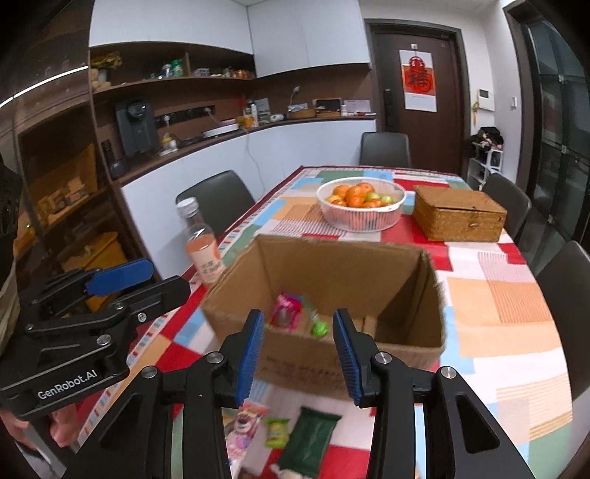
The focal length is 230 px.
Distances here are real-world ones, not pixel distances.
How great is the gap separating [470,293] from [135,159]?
1582 millimetres

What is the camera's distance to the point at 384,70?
156.3 cm

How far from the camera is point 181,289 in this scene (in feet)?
0.39

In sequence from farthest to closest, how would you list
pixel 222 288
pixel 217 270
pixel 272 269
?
pixel 217 270 → pixel 272 269 → pixel 222 288

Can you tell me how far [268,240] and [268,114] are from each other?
2.24 m

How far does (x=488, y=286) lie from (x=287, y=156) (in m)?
2.00

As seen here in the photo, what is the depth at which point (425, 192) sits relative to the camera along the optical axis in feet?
1.70

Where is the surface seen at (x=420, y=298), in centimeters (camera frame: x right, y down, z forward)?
(14.9, 5.4, 24.5)

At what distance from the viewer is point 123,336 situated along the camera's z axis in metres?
0.08

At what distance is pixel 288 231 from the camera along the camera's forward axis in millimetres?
615

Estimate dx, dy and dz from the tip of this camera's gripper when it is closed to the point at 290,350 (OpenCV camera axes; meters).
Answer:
(-0.008, 0.050, 0.062)

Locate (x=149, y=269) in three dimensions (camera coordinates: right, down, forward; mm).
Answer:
(-115, 12, 149)

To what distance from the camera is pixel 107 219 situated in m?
1.19

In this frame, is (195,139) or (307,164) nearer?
(195,139)

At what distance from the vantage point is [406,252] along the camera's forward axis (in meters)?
0.26

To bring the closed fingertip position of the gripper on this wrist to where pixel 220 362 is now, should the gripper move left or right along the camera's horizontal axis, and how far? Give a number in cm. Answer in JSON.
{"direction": "left", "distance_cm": 3.1}

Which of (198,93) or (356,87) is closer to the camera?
(198,93)

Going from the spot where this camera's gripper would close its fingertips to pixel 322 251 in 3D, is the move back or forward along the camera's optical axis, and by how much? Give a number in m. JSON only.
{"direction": "forward", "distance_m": 0.165}

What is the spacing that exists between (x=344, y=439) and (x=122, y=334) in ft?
0.86

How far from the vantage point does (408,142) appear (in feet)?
4.64

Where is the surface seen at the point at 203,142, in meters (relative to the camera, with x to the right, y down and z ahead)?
(-0.568, -0.667, 1.158)

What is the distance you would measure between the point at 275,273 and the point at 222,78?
5.984ft

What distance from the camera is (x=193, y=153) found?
3.442ft

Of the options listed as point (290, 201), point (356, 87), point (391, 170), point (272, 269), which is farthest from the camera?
point (356, 87)

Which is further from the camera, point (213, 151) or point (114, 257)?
point (213, 151)

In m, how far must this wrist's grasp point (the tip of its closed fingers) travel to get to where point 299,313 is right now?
0.23

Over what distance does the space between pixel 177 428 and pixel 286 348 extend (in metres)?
0.23
